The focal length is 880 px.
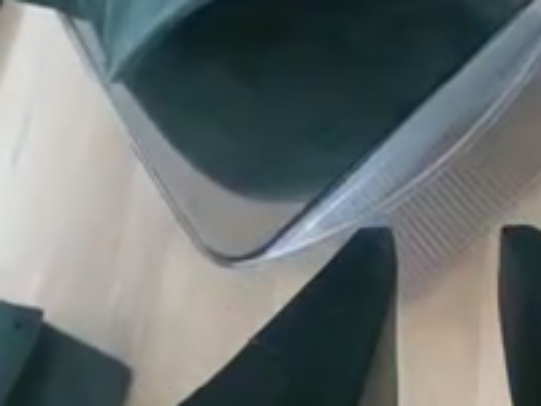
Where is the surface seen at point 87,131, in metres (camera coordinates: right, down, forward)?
(-0.098, -0.040, 0.487)

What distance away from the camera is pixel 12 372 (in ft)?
1.209

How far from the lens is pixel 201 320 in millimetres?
394

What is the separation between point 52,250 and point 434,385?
0.226 metres

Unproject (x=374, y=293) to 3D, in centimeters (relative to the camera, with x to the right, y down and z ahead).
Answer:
(1.0, 0.9, 8.5)

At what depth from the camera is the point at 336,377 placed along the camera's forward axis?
2.71 inches

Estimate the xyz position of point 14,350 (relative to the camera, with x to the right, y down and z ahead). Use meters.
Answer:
(-0.101, 0.058, 0.371)

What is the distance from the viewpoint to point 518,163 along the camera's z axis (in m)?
0.318

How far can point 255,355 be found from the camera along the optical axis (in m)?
0.074

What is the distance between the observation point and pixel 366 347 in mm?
74

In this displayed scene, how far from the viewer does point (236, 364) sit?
7.2cm

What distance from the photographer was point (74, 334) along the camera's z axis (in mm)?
432

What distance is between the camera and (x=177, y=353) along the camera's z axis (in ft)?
1.293

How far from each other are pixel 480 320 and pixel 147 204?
186 millimetres
